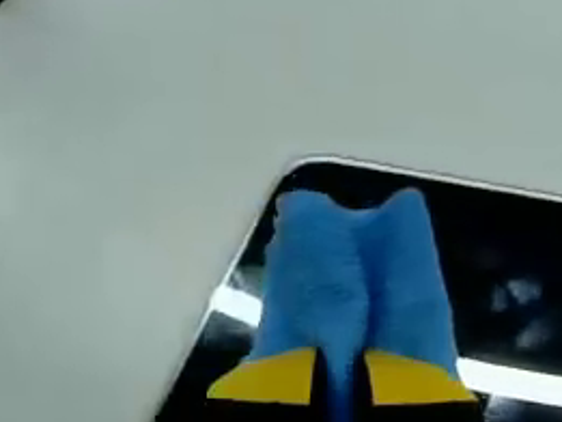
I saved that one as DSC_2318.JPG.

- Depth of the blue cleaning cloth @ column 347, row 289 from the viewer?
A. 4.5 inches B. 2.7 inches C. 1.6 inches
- A. 4.5 inches
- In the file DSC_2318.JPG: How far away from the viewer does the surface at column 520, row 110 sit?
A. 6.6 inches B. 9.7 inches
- A. 6.6 inches
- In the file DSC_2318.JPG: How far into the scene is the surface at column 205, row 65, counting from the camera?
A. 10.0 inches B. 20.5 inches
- A. 10.0 inches
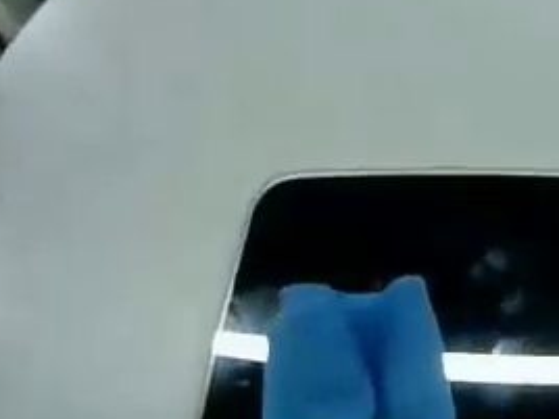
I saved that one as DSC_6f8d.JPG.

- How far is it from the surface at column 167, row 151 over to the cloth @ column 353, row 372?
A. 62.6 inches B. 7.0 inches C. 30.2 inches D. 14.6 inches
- B. 7.0 inches
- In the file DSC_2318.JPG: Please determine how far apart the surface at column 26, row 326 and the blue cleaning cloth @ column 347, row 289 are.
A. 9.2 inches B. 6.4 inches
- B. 6.4 inches
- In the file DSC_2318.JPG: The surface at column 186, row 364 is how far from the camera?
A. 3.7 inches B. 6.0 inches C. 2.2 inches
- B. 6.0 inches
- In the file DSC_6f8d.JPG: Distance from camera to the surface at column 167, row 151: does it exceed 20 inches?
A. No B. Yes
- A. No
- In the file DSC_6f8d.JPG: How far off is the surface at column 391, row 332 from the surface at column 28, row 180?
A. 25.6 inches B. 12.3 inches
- B. 12.3 inches
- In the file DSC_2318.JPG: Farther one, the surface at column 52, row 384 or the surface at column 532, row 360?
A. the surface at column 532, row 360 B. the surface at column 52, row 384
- B. the surface at column 52, row 384
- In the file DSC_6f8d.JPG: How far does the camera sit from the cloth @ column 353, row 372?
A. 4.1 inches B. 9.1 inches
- A. 4.1 inches
